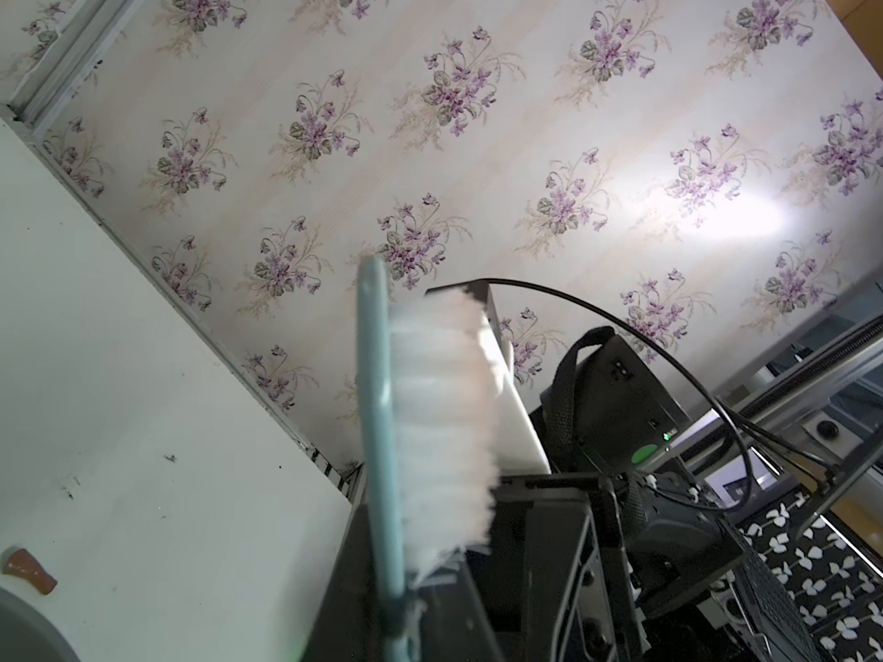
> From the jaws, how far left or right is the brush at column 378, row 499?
left: 0.004 m
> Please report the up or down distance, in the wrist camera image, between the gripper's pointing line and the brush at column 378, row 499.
up: 0.022 m
